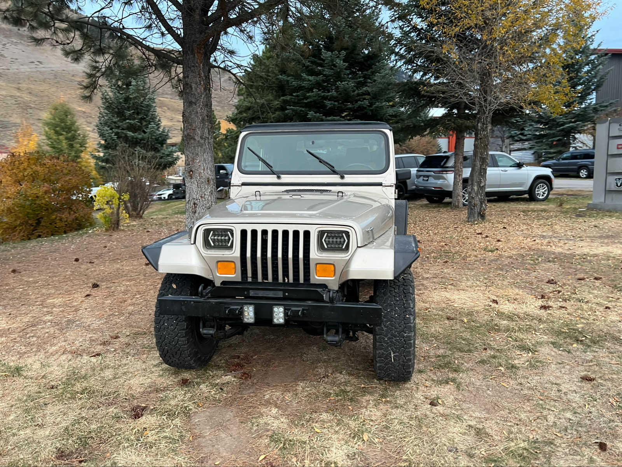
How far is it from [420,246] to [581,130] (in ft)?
76.5

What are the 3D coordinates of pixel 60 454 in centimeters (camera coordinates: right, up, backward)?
(-142, -125, -266)

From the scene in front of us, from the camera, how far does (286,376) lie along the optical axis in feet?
11.7

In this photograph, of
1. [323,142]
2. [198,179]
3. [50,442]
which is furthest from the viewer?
[198,179]

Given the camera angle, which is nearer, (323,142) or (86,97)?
(323,142)

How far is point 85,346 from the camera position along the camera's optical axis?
167 inches

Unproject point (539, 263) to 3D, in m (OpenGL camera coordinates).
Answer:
(3.34, -0.44, -6.89)

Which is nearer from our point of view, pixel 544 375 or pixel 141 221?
pixel 544 375

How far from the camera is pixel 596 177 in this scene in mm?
12156

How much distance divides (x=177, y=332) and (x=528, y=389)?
252 cm

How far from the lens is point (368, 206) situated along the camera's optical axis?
369 centimetres

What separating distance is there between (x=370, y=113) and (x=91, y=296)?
10.1 meters

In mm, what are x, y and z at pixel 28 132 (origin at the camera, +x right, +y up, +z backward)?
(-22175, 7921, -36938)

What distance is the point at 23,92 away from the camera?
3081 inches

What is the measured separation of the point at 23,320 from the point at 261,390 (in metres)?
3.19

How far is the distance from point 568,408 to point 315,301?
5.85 feet

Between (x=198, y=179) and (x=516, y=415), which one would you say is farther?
(x=198, y=179)

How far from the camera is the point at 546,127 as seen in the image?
27203 mm

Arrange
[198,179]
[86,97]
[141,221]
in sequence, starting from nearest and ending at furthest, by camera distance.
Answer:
1. [198,179]
2. [86,97]
3. [141,221]

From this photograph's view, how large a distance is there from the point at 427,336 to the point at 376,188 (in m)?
1.43

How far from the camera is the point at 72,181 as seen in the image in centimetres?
1070

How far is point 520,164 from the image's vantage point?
14.0 metres

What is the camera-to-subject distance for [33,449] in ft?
8.88
